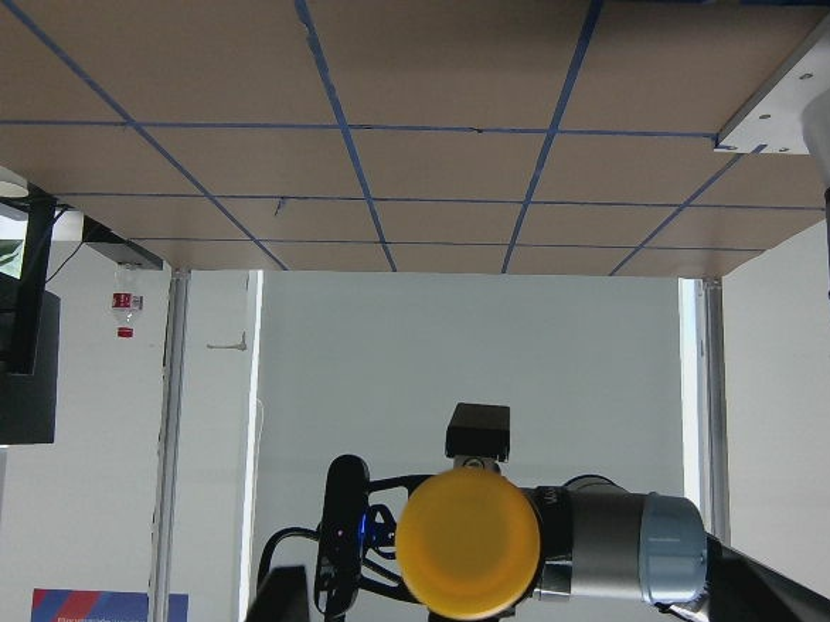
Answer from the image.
Only counting the approach direction, the yellow button is forward of the fingertip plane by 4.5 inches.
To line the gripper up with the yellow button, it needs to move 0.3 inches left.
